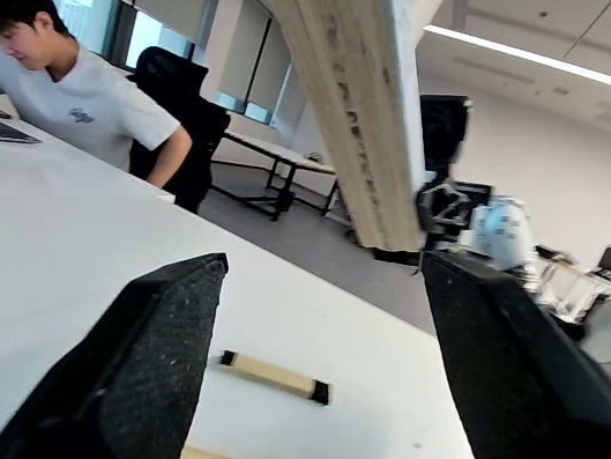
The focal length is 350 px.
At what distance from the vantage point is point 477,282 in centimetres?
6.8

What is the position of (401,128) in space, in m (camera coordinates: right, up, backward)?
(0.044, 0.046, -0.161)

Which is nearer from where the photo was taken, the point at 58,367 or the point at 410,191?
the point at 58,367

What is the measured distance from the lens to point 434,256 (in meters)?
0.093

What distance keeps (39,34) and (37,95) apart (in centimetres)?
17.1

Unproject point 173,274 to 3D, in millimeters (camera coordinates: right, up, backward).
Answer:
(-28, -10, -75)

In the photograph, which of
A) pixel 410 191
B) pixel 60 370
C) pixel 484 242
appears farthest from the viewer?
pixel 484 242

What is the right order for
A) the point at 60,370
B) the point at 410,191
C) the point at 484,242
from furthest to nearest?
1. the point at 484,242
2. the point at 410,191
3. the point at 60,370

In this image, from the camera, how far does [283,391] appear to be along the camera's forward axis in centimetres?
36.9

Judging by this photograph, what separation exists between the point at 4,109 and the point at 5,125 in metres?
0.175

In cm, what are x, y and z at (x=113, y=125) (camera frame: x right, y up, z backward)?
(-56.1, 30.4, -104.9)

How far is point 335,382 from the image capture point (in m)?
0.420

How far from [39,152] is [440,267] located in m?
1.006

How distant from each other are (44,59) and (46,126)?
183mm

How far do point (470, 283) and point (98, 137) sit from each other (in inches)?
47.33

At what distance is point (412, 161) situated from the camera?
0.181 meters

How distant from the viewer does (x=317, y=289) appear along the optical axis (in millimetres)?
660

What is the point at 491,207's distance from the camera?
0.312 meters

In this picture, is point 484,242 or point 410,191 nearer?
point 410,191

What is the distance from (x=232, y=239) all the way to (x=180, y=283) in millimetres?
683

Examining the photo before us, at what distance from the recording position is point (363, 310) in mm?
644

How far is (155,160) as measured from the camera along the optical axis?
1.158 meters
